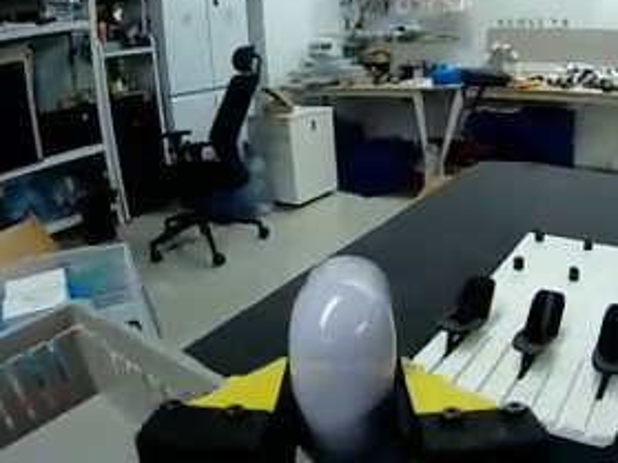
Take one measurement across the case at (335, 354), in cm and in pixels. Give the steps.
Real size ≈ 2.2 cm
Endpoints: (289, 354), (397, 354)
Size in the image = 397 - 289 = 108 px
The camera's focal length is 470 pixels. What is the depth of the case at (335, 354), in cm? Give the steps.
Depth = focal length * real size / size in the image = 470 * 2.2 / 108 = 9.6 cm
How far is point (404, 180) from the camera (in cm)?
326.9
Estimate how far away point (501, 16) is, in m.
3.077
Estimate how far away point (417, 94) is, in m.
3.013
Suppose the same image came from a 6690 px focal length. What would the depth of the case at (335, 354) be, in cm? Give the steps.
Depth = focal length * real size / size in the image = 6690 * 2.2 / 108 = 136.3 cm
